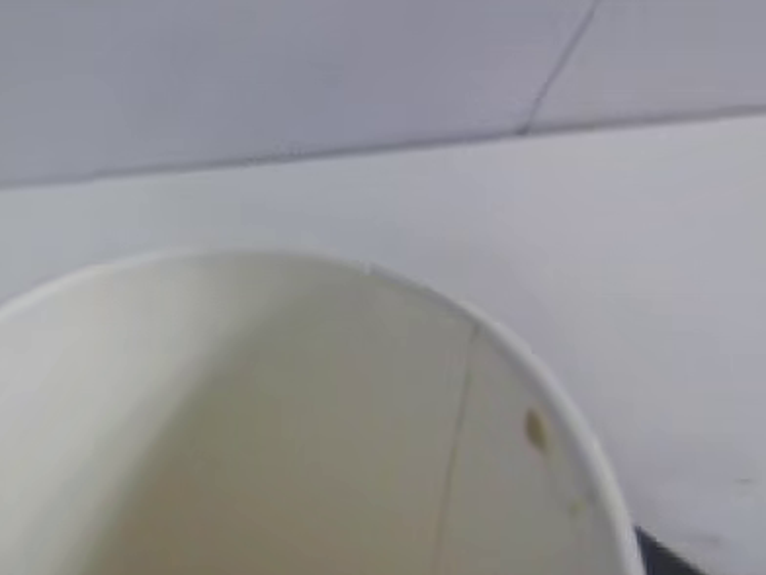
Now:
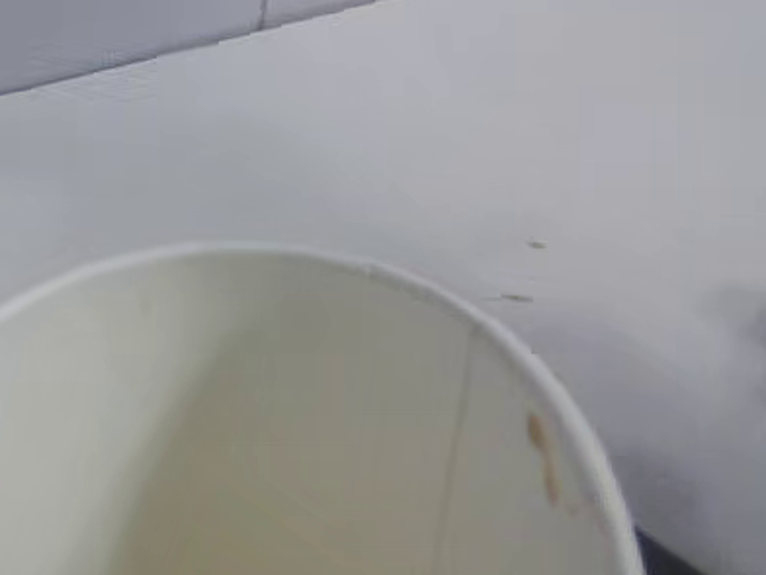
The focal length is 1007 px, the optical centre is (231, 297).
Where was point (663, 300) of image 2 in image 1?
out of view
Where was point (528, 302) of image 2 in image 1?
[720, 539]
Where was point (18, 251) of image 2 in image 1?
hidden
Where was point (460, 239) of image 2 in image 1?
[666, 446]
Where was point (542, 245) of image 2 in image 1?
[749, 474]
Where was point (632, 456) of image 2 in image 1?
out of view
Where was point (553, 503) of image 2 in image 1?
on the gripper
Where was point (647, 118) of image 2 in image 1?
out of view
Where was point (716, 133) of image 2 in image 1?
out of view
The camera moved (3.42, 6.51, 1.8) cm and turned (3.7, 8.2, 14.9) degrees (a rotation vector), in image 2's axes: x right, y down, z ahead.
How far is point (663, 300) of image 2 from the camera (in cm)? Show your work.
Match in image 1: out of view, so can't triangulate
Depth ≈ 35.6 cm
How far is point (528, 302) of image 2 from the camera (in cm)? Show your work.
Match in image 1: (720, 539)
Lens distortion: small
Corrected for the turn = (720, 539) rotated by (-3.7, -8.2, -14.9) degrees = (609, 481)
Disparity in y = 481 - 302 = 179 px
Pixels from centre = 481 - 297 = 184 px
Depth = (focal length · move down - pixels from centre · move ahead) / disparity = (1007 · 6.51 - 184 · 1.8) / 179 = (6555.57 - 331.2) / 179 = 6224.37 / 179 = 34.8 cm
